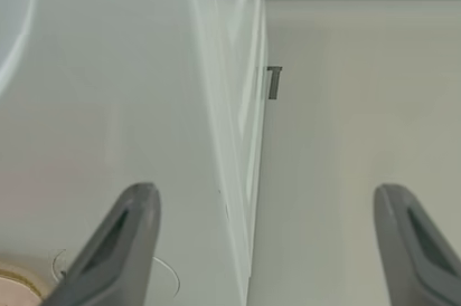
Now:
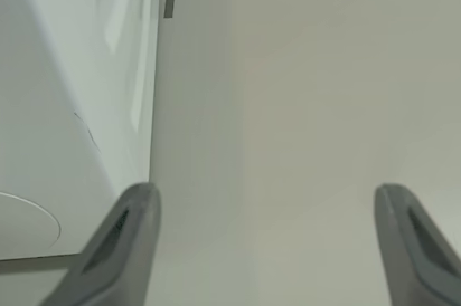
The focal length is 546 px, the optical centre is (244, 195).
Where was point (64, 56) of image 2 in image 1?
[212, 143]
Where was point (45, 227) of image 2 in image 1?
[162, 284]
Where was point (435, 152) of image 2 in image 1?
out of view
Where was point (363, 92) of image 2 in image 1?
[454, 182]
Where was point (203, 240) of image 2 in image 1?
out of view
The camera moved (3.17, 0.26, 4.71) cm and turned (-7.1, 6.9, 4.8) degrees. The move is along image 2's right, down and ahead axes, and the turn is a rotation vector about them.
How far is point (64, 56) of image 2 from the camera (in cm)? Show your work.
Match in image 1: (212, 143)
Lens distortion: small
Without the rotation = (212, 143) rotated by (7.1, -6.9, -4.8) degrees = (137, 78)
Parallax in x = 137 - 64 = 73 px
Pixels from centre = 137 - 244 = -107 px
Depth = (focal length * move right - pixels from centre * move ahead) / parallax = (546 * 3.17 - (-107) * 4.71) / 73 = (1730.82 - (-503.97)) / 73 = 2234.79 / 73 = 30.6 cm
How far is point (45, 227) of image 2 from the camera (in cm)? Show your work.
Match in image 1: (162, 284)
Lens distortion: small
Without the rotation = (162, 284) rotated by (7.1, -6.9, -4.8) degrees = (100, 226)
Parallax in x = 100 - 45 = 55 px
Pixels from centre = 100 - 244 = -144 px
Depth = (focal length * move right - pixels from centre * move ahead) / parallax = (546 * 3.17 - (-144) * 4.71) / 55 = (1730.82 - (-678.24)) / 55 = 2409.06 / 55 = 43.8 cm
